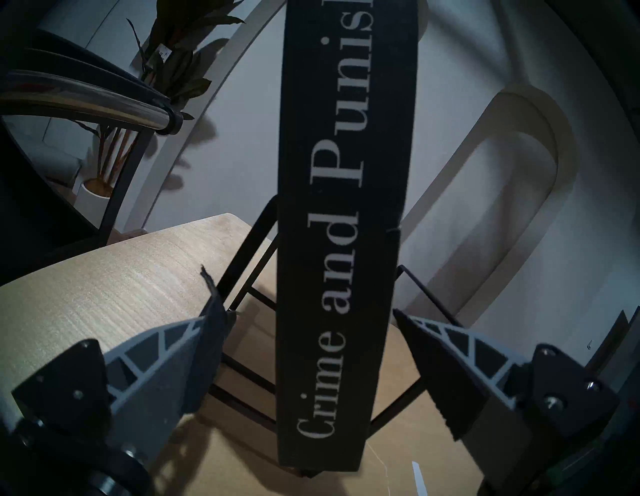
How far away from the viewer does the spot at pixel (119, 193) sit?
=> 0.338 m
Tell me the distance from the viewpoint to the spot at pixel (540, 293).
=> 1.351 m
Less than 0.86 m from the camera: is that where the spot at pixel (499, 253) is? Reply YES or NO.
=> NO
nearer the camera? the spot at pixel (316, 151) or the spot at pixel (208, 474)
=> The spot at pixel (316, 151)
Please tell me the depth of the spot at pixel (432, 91) as seen from the camera.
=> 1.119 m
Tell me the distance from the viewpoint to the spot at pixel (129, 205).
=> 1.315 m
What's the length of the vector from the spot at pixel (499, 253) to the spot at pixel (316, 151)?
=> 1.880 m
